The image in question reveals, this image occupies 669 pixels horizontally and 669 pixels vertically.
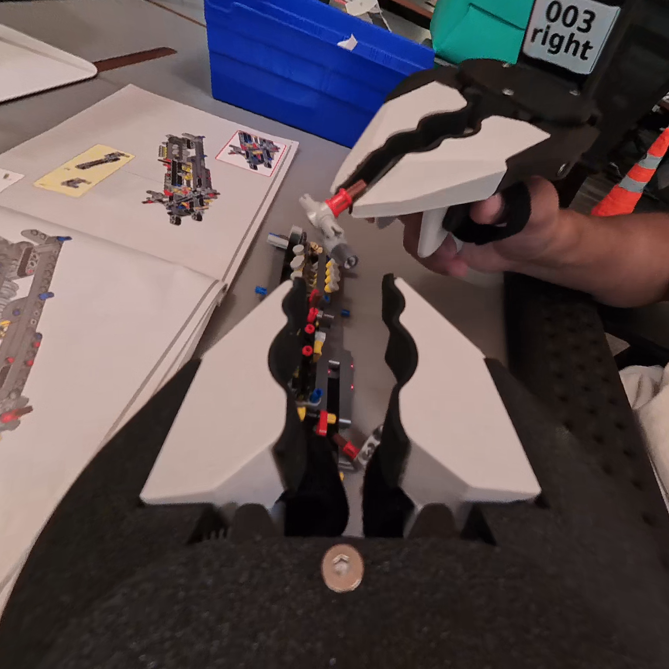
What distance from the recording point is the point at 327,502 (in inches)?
7.03

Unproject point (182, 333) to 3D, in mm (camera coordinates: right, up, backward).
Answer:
(-89, 1, -212)

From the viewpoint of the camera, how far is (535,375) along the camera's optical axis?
0.852ft

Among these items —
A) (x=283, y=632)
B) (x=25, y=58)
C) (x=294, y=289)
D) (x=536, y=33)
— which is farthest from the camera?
(x=25, y=58)

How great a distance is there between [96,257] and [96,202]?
0.078 metres

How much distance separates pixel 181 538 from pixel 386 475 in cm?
15.7

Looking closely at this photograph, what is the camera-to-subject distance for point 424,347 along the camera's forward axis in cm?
9.8

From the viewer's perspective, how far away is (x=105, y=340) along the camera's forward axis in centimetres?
19.8

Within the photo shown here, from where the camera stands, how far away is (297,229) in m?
0.281

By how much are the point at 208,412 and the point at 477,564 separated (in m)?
0.059

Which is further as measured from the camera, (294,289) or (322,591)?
(294,289)

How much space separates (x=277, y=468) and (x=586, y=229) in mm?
318

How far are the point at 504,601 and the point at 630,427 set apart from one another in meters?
0.281

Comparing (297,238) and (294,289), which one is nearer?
(294,289)

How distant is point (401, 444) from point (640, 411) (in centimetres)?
32.6

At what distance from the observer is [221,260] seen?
0.870 feet

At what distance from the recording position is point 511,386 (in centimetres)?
8.5

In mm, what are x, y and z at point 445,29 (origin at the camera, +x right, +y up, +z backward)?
(337, 926, -1022)

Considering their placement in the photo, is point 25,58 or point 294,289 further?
point 25,58

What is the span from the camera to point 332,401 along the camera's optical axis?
8.59 inches

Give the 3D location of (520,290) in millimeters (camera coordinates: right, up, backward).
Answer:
(179, 43, -329)

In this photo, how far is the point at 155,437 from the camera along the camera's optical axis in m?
0.075

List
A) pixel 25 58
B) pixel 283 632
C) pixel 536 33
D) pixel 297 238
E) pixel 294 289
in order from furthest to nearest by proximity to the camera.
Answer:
pixel 25 58
pixel 297 238
pixel 536 33
pixel 294 289
pixel 283 632
